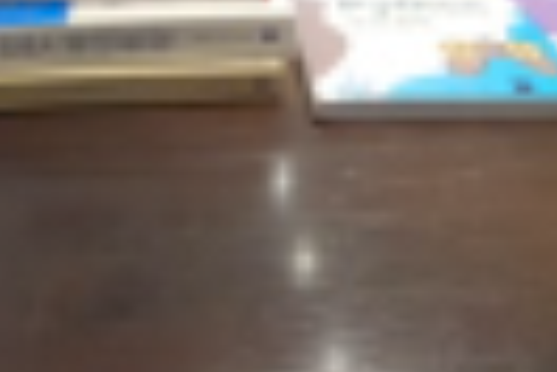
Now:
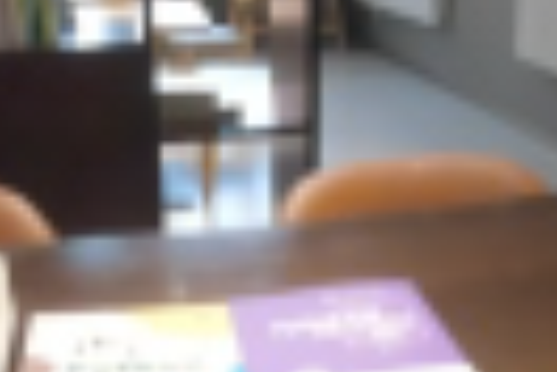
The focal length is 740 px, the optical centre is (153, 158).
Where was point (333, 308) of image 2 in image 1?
out of view
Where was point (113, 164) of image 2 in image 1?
out of view
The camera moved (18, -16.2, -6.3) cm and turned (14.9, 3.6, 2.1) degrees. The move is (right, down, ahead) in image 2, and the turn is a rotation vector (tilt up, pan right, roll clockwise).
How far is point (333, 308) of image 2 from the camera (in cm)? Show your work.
Match in image 1: out of view, so can't triangulate
Depth ≈ 69.2 cm
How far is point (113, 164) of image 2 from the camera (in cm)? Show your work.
Match in image 1: out of view, so can't triangulate
Depth ≈ 172.1 cm
